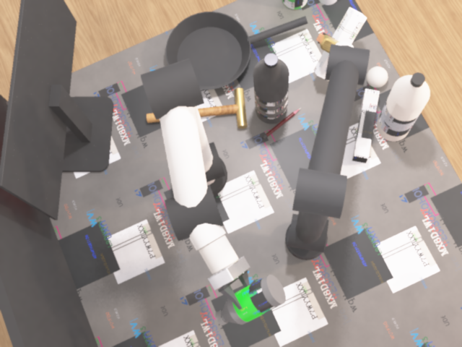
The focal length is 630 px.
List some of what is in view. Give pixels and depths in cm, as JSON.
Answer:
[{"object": "bottle", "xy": [271, 89], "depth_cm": 151.8}]

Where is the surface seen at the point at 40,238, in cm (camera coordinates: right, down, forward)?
(-46.2, 15.9, 153.6)

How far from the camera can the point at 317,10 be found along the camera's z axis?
6.001 ft

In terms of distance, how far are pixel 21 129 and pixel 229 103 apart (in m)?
0.62

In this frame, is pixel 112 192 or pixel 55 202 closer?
pixel 55 202

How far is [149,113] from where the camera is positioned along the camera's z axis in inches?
69.02

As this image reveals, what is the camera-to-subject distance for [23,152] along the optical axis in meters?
1.35

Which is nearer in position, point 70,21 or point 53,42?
point 53,42

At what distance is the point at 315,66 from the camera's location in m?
1.71

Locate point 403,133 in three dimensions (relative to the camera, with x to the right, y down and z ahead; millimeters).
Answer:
(452, -105, 1654)

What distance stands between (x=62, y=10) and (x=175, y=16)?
110.6 centimetres

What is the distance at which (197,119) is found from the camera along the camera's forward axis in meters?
1.33

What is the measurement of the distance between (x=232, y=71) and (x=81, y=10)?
1178 mm

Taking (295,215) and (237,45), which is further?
(237,45)

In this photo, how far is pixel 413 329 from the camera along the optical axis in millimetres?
1575

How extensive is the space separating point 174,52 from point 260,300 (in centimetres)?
83.5

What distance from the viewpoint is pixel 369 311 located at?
1.59 meters

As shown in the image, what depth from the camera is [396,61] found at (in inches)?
99.82
